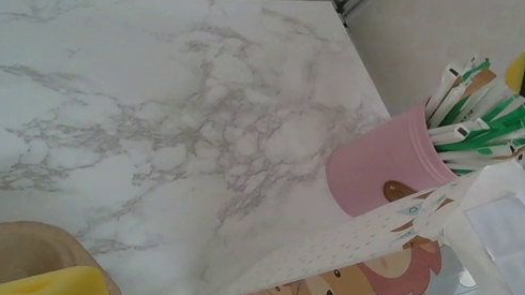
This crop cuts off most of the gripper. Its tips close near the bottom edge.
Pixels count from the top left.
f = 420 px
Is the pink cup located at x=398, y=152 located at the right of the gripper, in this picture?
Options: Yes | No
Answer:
Yes
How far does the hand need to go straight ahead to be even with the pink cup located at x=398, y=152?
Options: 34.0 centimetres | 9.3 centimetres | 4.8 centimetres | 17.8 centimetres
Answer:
34.0 centimetres
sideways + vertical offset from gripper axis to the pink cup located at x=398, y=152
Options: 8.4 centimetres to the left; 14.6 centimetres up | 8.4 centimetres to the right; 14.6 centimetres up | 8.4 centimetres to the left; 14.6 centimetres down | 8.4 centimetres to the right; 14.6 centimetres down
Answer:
8.4 centimetres to the right; 14.6 centimetres down
